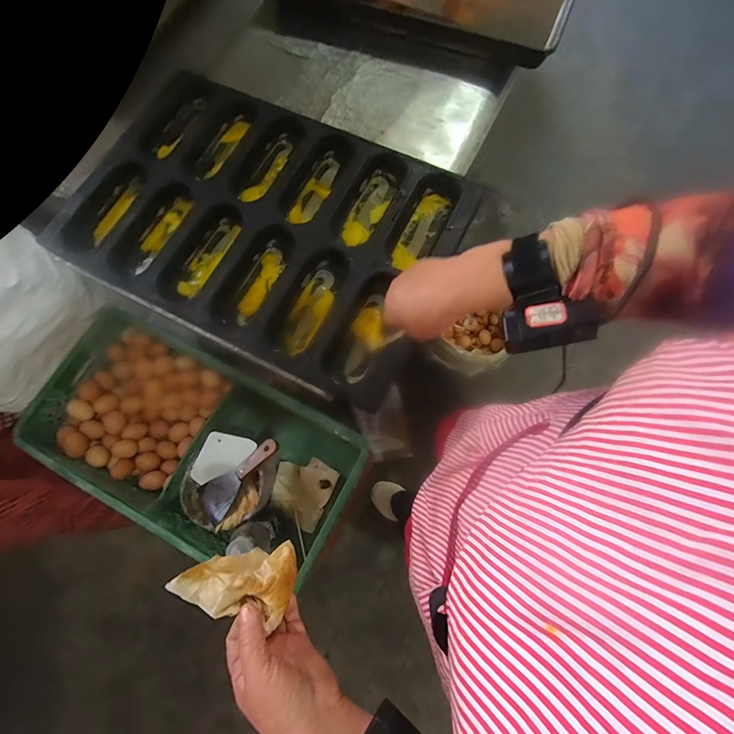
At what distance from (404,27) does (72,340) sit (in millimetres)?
918

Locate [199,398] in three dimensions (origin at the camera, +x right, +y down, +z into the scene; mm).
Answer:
(-379, 71, 843)

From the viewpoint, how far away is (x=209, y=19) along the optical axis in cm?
102.1

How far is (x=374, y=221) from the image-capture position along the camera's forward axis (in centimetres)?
61.1

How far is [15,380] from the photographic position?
0.70 metres

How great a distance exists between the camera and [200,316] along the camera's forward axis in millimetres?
541

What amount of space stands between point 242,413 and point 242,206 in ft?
1.56

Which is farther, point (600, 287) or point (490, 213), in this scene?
point (490, 213)

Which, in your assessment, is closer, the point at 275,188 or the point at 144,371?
the point at 275,188

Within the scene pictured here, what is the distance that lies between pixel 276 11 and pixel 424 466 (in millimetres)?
1243

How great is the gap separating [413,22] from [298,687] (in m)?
1.01

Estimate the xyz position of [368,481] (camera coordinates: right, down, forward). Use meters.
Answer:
(0.004, 0.373, 1.214)

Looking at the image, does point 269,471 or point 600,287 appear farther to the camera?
point 269,471

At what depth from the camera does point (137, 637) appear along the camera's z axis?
4.005 ft

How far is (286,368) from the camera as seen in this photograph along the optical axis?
55.0cm

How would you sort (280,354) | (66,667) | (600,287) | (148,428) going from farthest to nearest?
(66,667) → (148,428) → (280,354) → (600,287)

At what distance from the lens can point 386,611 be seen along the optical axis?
1.12m

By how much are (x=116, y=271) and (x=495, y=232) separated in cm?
134.3

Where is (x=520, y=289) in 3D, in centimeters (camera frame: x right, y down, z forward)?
(13.1, -6.6, 31.7)

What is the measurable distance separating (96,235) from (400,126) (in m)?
0.57

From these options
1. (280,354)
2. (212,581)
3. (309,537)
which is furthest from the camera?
(309,537)

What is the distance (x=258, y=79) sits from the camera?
79.9 cm

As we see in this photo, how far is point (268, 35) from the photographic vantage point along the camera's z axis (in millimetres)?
776
